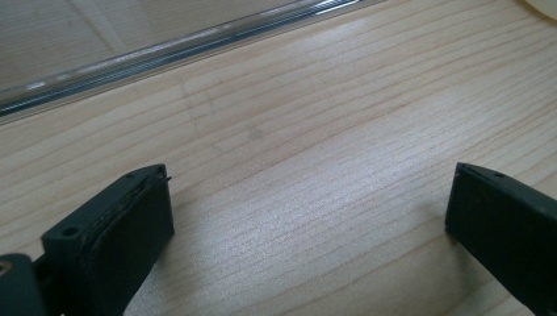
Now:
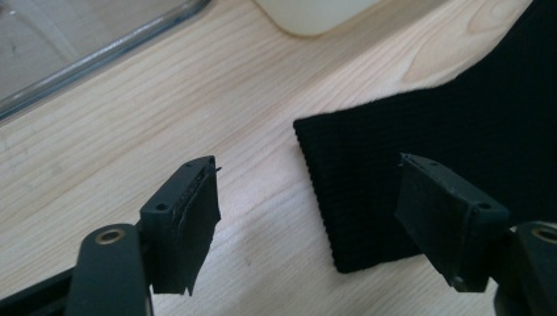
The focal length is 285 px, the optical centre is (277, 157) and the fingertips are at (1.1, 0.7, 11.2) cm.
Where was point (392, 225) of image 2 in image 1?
out of view
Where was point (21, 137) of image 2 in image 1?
[204, 85]
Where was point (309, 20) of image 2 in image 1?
out of view
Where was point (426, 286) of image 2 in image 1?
out of view
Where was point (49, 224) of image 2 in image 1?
[251, 206]
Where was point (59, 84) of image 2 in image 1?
[252, 31]
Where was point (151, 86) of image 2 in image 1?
[373, 52]
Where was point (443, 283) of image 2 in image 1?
out of view
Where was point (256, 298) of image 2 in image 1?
out of view
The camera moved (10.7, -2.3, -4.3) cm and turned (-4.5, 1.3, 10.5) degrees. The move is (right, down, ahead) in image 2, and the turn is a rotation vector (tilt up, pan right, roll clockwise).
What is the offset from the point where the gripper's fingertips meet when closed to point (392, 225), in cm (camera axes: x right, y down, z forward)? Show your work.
Same point in image 1: out of view, so can't triangulate
Depth by eye ≈ 13.1 cm
Right of the camera = (x − centre x) × depth / focal length = (392 − 277) × 13.1 / 285 = 5.3 cm
Down from the camera = (y − centre y) × depth / focal length = (225 − 157) × 13.1 / 285 = 3.1 cm
Offset = (right, down, depth) − fingertips = (5.3, 3.1, 13.1) − (1.1, 0.7, 11.2) = (4.2, 2.4, 1.9) cm
Between the fingers? no
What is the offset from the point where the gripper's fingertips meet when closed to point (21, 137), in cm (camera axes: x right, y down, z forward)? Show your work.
Same point in image 1: (204, 85)
Lens distortion: small
Without the rotation = (204, 85) rotated by (4.5, -1.3, -10.5) degrees = (181, 76)
Shift in x = 181 − 21 = 160 px
Pixels from centre = 181 − 277 = -96 px
Depth = (focal length × move right − pixels from centre × move ahead) / shift = (285 × 10.7 − (-96) × (-4.3)) / 160 = (3049.5 − 412.8) / 160 = 2636.7 / 160 = 16.5 cm
Right of the camera ≈ -15.0 cm
Down from the camera ≈ -1.2 cm
Offset = (right, down, depth) − fingertips = (-15.0, -1.2, 16.5) − (1.1, 0.7, 11.2) = (-16.1, -1.9, 5.3) cm
Between the fingers? no
